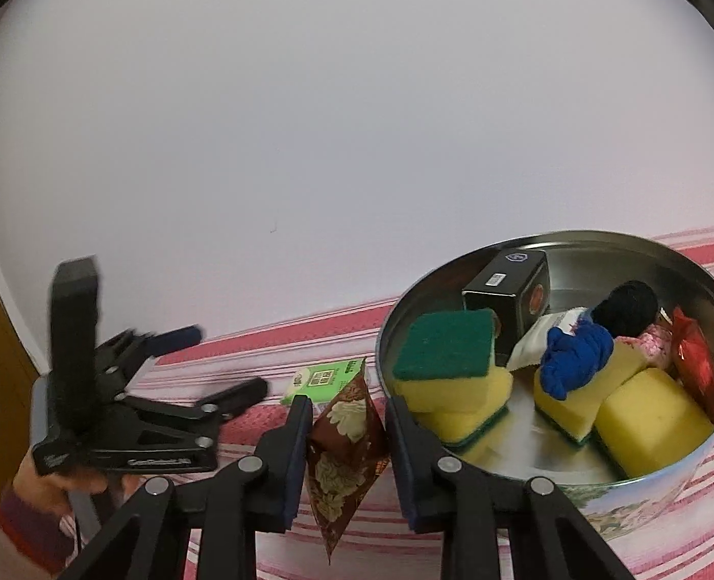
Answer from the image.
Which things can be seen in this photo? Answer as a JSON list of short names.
["round metal container", "sponges", "black box", "blue bundle", "black bundle", "red shiny wrapper", "brown patterned sachet", "green packet", "striped tablecloth", "black grippers", "hand"]
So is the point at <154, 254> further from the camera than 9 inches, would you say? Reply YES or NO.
YES
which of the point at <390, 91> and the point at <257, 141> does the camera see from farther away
point at <257, 141>
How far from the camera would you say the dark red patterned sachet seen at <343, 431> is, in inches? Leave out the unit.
4.0
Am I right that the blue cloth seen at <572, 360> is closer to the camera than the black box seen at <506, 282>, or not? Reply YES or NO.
YES
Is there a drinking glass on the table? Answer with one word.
No
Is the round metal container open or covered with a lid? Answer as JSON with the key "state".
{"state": "open"}
